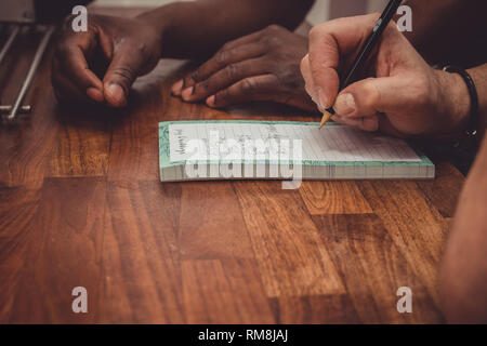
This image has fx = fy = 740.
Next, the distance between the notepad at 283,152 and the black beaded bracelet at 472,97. 146 mm
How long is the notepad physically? 194 mm
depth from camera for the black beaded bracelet 540 mm
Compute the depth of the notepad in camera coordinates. 524 mm
